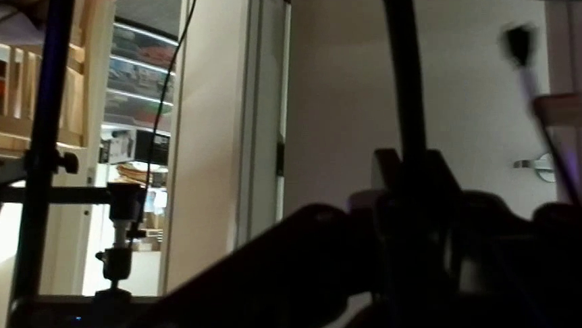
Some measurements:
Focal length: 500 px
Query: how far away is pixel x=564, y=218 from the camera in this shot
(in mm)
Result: 117 mm
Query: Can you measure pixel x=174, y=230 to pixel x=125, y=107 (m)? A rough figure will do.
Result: 1.35 m
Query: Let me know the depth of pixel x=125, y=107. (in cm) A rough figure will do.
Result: 288 cm
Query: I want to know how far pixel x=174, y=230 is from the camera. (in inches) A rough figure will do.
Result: 70 in
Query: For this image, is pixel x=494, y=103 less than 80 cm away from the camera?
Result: no
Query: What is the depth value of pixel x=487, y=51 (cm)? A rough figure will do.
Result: 149 cm
